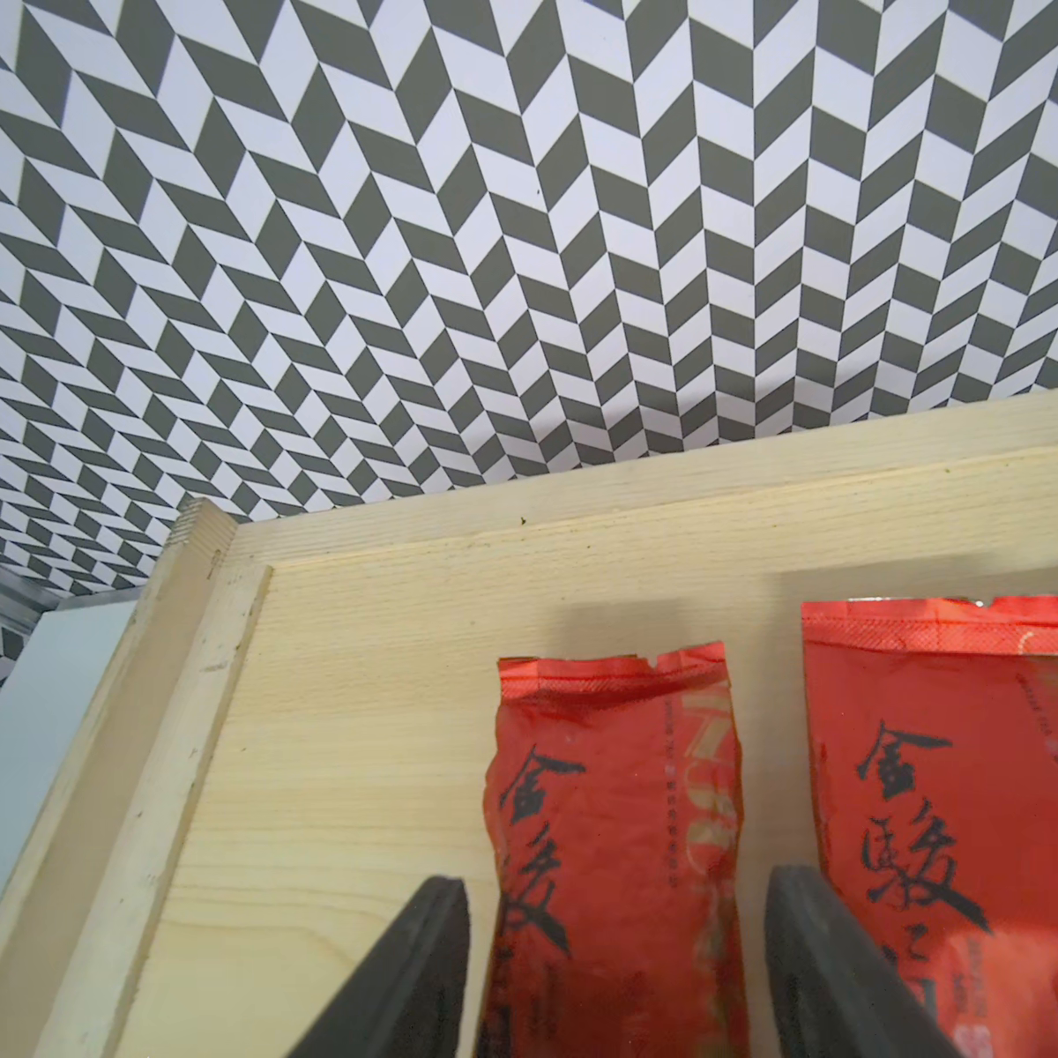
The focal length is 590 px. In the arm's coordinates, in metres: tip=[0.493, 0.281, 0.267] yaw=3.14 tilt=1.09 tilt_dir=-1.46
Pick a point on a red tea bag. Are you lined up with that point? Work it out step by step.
Red tea bag: pixel (615, 778)
Where the gripper would land, going straight down: (576, 887)
Gap right in the picture ≈ 0.007 m
Gap up in the picture ≈ 0.015 m
Picture right, in the arm's axes = (cos(yaw), sin(yaw)) = (cos(3.14), sin(3.14)) = (-1.000, 0.002)
Picture up, in the arm's axes = (-sin(yaw), cos(yaw)) = (-0.002, -1.000)
Move = gap right · picture right + gap up · picture up = 0.007 · (-1.000, 0.002) + 0.015 · (-0.002, -1.000) = (-0.007, -0.015) m
New position = tip + move = (0.493, 0.281) + (-0.007, -0.015) = (0.486, 0.266) m
Length of the move = √((-0.007)² + (-0.015)²) = 0.017 m
Lined up (within 0.02 m)? 0.017 < 0.02, so yes
